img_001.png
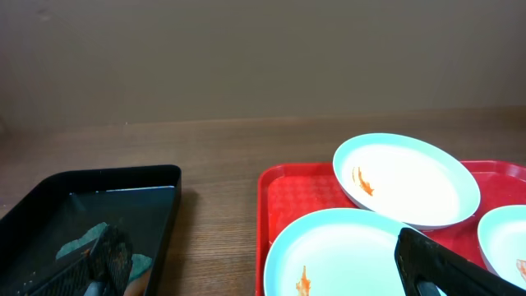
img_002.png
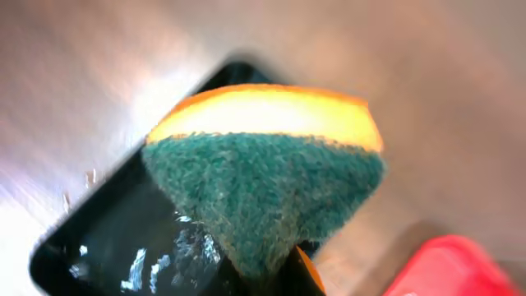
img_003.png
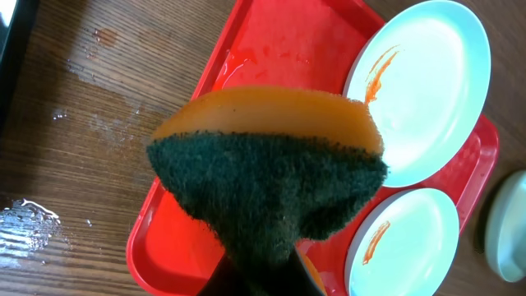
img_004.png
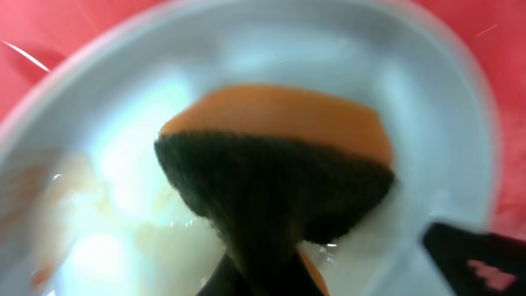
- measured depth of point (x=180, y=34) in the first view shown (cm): 51.9
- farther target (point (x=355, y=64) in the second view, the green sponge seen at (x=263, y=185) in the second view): point (x=355, y=64) in the second view
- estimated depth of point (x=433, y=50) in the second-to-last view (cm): 26.6
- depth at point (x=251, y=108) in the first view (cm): 60.9
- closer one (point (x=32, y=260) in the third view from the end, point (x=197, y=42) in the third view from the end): point (x=32, y=260) in the third view from the end
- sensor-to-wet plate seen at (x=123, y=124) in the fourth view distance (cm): 8.3
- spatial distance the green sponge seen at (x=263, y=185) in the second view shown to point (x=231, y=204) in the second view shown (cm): 0.9
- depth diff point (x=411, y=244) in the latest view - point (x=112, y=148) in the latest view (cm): 5.0
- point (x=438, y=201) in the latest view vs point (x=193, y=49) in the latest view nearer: point (x=193, y=49) in the latest view
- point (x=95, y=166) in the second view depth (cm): 26.3
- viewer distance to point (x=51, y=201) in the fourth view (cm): 8.3
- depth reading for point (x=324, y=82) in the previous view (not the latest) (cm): 24.9
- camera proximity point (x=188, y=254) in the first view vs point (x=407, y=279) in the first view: point (x=407, y=279) in the first view
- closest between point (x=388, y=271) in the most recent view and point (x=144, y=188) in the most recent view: point (x=144, y=188) in the most recent view
